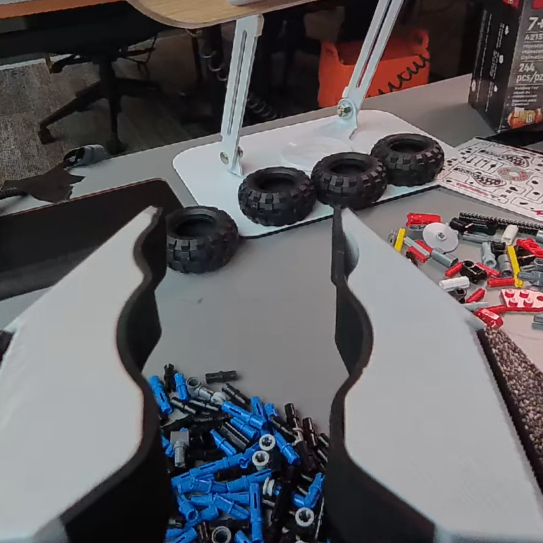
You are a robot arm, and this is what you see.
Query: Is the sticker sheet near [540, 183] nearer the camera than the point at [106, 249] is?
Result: no
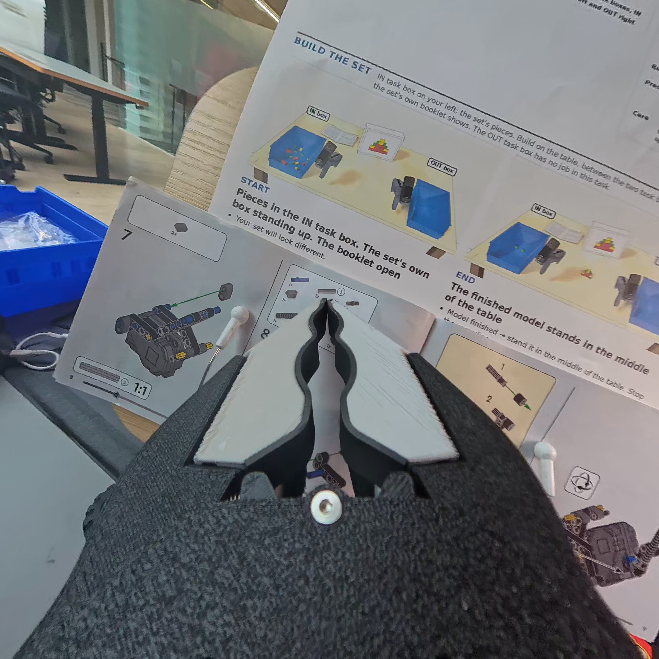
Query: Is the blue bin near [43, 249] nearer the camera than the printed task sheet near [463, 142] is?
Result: no
